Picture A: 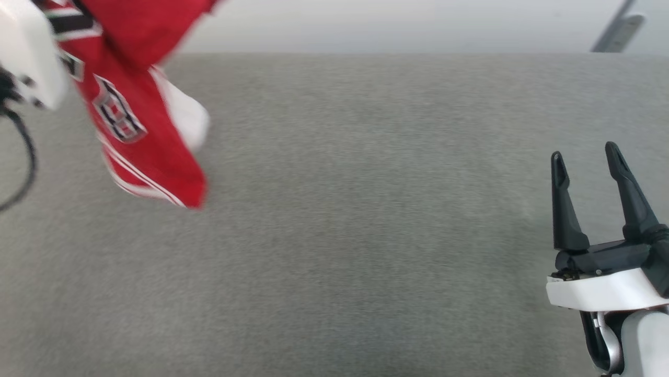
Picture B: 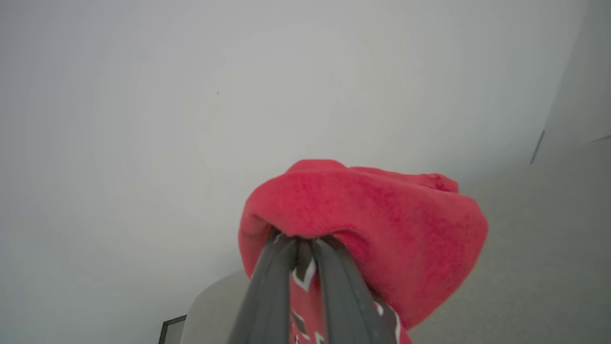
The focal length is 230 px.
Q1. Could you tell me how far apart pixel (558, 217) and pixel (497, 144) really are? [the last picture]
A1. The distance is about 0.216 m.

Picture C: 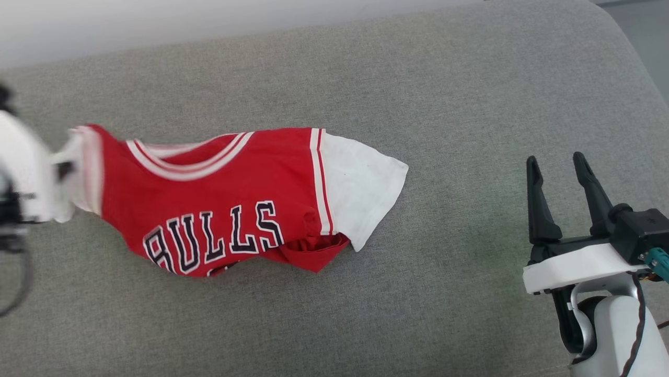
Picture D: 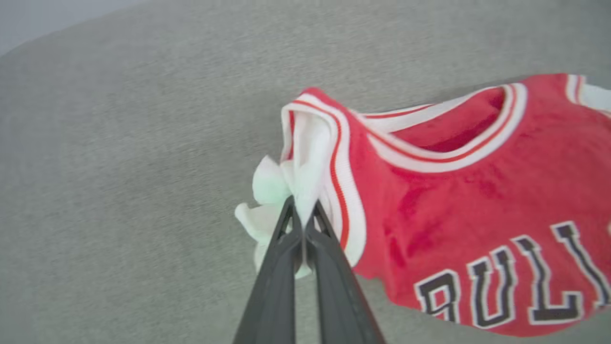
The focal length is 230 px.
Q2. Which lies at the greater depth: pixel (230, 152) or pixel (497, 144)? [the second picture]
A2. Pixel (497, 144) is the farther one.

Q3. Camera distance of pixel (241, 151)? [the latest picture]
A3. Around 0.188 m.

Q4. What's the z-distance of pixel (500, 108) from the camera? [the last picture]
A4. I'd say 0.179 m.

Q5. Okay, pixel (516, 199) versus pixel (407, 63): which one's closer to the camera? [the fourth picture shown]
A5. Pixel (516, 199) is in front.

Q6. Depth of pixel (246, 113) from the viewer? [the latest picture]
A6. I'd estimate 0.193 m.

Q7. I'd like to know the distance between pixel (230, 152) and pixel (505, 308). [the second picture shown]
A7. It comes to 0.512 m.

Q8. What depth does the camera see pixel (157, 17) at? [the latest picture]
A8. 0.208 m or so.

